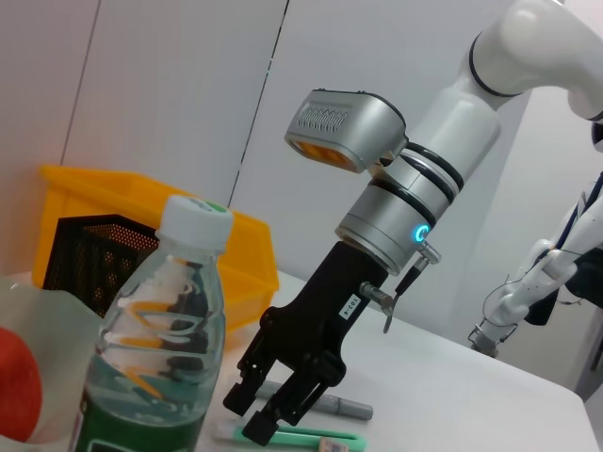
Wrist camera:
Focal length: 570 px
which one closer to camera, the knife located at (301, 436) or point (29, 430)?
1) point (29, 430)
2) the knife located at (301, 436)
1
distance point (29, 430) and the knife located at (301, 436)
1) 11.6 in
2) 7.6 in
2
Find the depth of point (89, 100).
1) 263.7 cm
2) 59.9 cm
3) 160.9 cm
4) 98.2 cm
2
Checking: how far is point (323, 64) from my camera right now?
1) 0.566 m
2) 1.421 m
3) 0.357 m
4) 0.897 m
4
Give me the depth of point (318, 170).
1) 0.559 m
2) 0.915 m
2
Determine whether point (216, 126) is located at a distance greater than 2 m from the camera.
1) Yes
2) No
2
